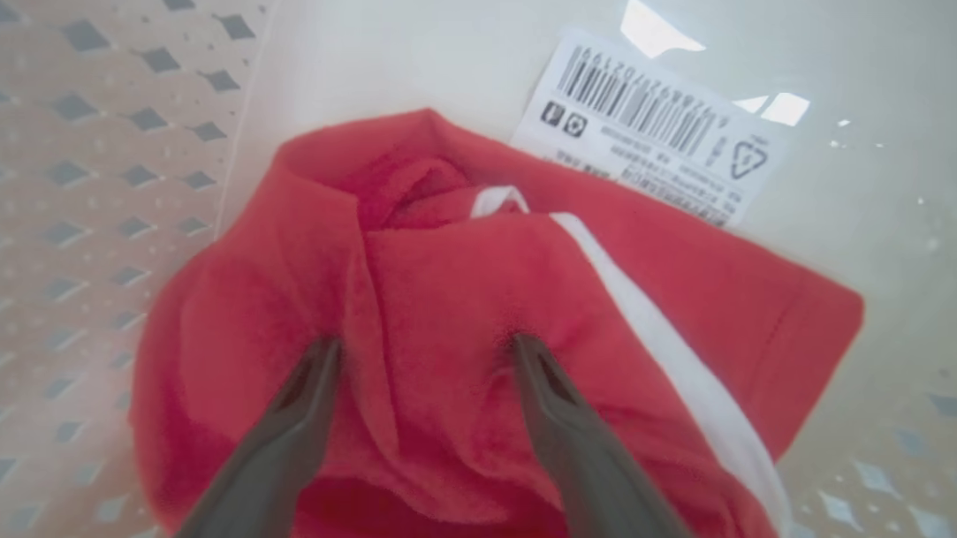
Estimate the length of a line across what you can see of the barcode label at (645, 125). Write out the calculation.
Real size: about 8.3 cm
Edges: (537, 84), (768, 173)
Apparent size = sqrt((768 - 537)^2 + (173 - 84)^2) = 248 px
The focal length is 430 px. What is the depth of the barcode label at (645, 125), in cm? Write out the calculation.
Depth = focal length * real size / apparent size = 430 * 8.3 / 248 = 14.4 cm
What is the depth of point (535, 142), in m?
0.145
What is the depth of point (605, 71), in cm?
13.7
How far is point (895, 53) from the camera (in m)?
0.116
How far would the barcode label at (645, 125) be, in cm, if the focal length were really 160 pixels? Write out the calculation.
Depth = focal length * real size / apparent size = 160 * 8.3 / 248 = 5.4 cm
